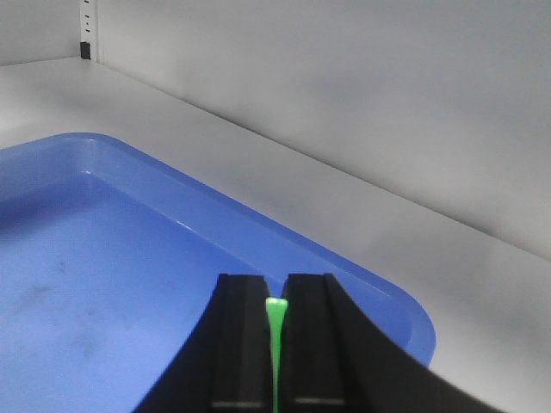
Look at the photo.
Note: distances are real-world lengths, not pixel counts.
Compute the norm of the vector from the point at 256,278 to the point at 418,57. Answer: 34.5 centimetres
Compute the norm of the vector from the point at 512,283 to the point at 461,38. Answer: 21.1 centimetres
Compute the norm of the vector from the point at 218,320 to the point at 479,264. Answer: 32.9 centimetres
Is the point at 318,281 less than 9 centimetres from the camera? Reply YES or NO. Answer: NO
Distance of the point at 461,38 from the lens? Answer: 37.2 centimetres
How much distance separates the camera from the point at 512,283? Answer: 35.1 centimetres
